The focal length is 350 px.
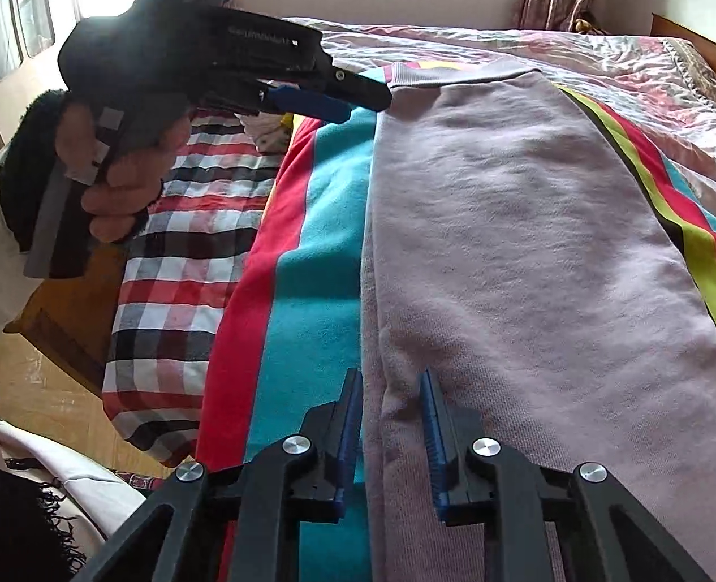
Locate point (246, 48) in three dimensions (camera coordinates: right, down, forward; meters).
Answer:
(-0.050, -0.101, 0.116)

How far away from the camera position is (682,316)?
127mm

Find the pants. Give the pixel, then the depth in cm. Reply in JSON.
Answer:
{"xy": [530, 259], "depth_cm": 16.0}

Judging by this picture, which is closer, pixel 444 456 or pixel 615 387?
pixel 444 456

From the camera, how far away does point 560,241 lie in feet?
0.534

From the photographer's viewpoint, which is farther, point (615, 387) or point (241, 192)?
point (241, 192)

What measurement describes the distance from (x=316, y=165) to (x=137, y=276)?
13.84 inches

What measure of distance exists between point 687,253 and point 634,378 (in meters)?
0.150

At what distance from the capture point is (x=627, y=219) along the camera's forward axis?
0.168 meters

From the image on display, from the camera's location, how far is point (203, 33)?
0.103 m

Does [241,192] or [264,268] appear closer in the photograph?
[264,268]

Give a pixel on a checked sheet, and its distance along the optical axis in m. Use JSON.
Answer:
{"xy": [185, 259], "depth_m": 0.461}

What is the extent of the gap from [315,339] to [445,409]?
8.5 cm

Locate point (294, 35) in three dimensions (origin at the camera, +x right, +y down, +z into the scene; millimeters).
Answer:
(-30, -110, 120)

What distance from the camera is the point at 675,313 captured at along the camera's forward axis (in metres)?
0.129

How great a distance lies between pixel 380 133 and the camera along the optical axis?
22.9cm

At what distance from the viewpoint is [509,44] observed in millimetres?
965

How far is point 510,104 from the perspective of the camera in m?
0.227

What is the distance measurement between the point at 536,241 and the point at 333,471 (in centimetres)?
15.0
